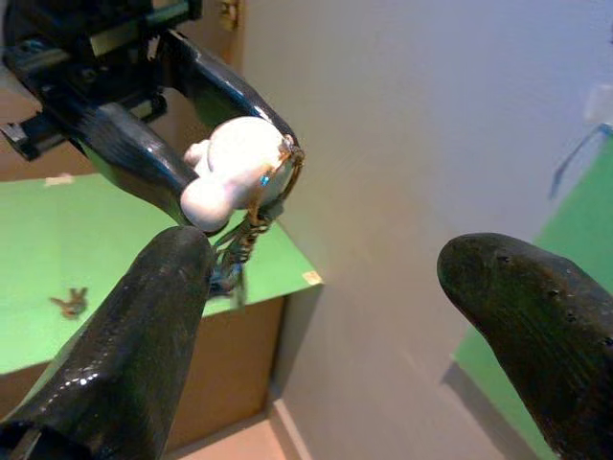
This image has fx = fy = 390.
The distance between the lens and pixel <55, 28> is 13 centimeters.
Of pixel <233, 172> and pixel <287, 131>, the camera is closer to pixel <233, 172>.
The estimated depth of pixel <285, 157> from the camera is 12 centimeters.
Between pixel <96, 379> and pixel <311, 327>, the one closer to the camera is pixel <96, 379>.
